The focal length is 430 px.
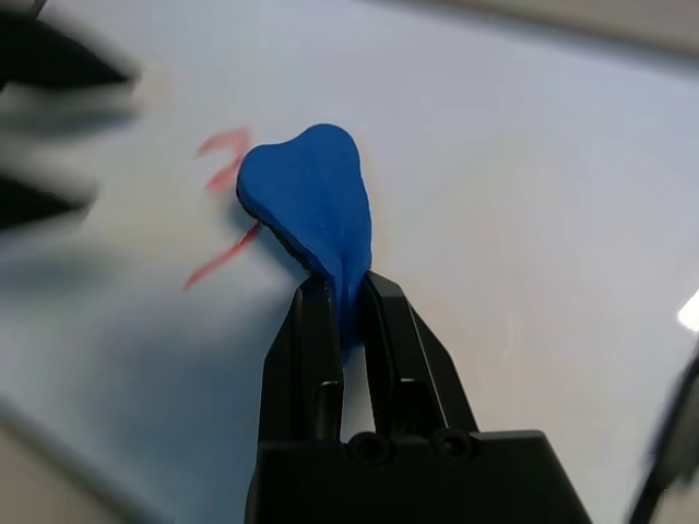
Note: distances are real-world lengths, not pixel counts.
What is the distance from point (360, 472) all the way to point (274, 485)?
0.013 metres

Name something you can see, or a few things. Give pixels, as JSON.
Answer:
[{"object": "blue eraser", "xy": [307, 213]}]

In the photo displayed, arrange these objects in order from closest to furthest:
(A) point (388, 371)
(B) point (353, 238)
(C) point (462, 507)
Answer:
(C) point (462, 507)
(A) point (388, 371)
(B) point (353, 238)

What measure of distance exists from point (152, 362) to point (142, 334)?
0.013m

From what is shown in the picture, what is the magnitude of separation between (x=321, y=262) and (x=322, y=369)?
5.1 centimetres

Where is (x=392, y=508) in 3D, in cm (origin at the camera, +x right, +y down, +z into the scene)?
(0.7, 3.6, 6.1)

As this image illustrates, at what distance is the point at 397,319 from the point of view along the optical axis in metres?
0.107

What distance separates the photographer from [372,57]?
20.9 cm

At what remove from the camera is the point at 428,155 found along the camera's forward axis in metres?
0.189

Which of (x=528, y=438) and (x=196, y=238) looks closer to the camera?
(x=528, y=438)

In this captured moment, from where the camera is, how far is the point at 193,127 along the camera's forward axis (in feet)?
0.686

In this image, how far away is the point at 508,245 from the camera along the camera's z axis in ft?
0.563

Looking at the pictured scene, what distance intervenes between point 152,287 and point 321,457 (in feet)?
0.474

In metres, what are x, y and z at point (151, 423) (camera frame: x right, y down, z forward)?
(-0.076, 0.064, 0.168)

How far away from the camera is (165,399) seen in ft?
0.559

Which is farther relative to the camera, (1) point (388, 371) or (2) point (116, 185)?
(2) point (116, 185)

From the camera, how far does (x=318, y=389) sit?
0.270 feet

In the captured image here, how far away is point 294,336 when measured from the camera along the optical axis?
99mm
